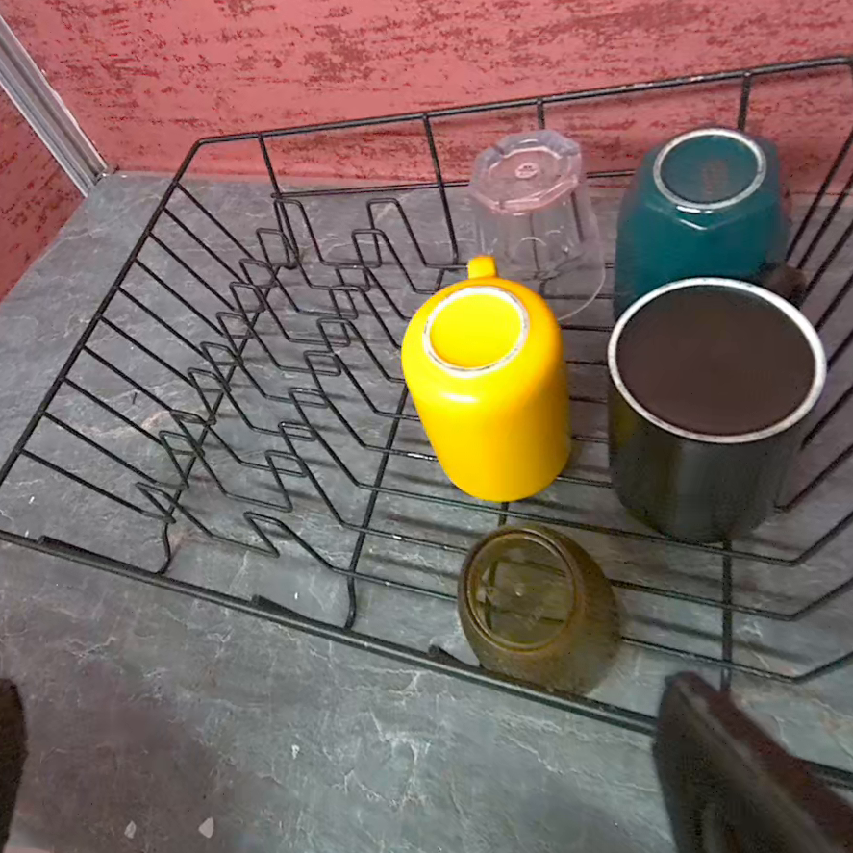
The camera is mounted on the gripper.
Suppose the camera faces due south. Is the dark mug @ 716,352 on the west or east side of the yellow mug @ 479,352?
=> west
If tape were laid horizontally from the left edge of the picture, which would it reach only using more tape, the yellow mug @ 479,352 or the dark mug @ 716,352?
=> the dark mug
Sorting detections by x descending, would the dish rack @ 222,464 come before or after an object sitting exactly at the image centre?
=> after
